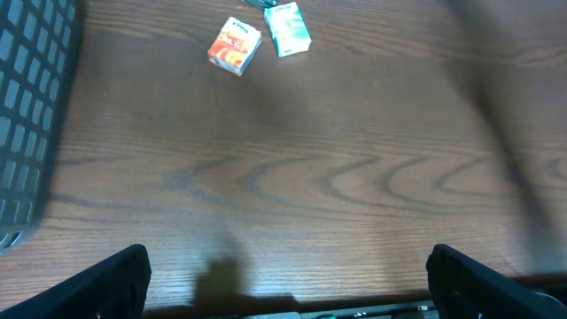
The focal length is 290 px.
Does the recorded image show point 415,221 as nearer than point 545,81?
Yes

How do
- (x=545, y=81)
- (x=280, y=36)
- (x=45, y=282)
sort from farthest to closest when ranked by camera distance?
(x=545, y=81) → (x=280, y=36) → (x=45, y=282)

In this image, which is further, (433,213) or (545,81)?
(545,81)

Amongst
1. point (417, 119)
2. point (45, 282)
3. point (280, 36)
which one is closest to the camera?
point (45, 282)

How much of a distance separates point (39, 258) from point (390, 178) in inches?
18.94

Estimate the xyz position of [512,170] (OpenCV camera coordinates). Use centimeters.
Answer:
(39.5, 1.8, 49.5)

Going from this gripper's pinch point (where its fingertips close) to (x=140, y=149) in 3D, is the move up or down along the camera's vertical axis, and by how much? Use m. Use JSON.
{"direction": "up", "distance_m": 0.049}

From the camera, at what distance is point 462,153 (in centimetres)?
48.4

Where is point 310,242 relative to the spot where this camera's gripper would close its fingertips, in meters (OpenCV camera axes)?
(0.037, 0.082, 0.312)

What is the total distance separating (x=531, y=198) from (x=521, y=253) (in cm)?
9.8

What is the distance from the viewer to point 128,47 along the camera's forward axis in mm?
415

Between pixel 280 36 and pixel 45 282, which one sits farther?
pixel 280 36

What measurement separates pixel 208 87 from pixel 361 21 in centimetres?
29.0

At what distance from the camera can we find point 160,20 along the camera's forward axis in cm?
43.2

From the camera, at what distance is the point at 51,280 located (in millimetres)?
341

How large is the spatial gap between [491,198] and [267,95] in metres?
0.406

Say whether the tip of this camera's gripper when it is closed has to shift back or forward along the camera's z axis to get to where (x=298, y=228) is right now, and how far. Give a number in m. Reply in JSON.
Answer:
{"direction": "forward", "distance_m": 0.312}

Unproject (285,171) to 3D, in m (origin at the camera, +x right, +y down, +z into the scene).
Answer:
(0.000, 0.016, 0.421)

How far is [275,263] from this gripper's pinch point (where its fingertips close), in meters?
0.316

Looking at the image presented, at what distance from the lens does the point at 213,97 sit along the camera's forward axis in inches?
16.66

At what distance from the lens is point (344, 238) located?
417 mm

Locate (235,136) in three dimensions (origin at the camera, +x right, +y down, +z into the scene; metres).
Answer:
(-0.073, -0.034, 0.418)

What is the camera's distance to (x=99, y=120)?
38.7cm

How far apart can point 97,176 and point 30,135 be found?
0.282ft

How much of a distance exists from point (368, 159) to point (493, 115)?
26.2 centimetres

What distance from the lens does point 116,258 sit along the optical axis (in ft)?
0.274

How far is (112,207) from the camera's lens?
36.9 centimetres
